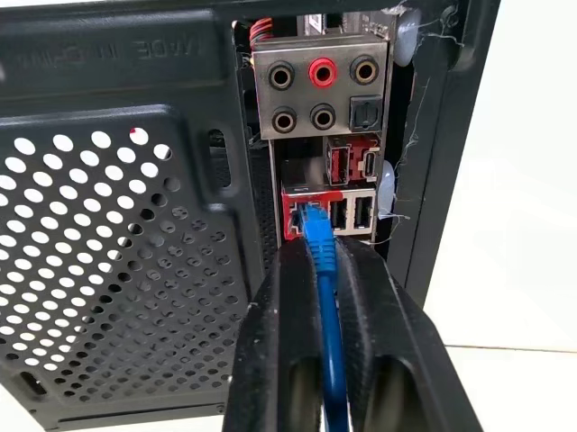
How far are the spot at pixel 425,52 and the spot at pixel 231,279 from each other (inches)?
3.9 inches

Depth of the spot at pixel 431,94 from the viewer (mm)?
101 millimeters

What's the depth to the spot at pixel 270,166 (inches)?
4.5 inches

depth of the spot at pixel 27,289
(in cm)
12.8 centimeters

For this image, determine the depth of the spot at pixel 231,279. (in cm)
13.7 centimeters

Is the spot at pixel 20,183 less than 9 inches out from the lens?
yes

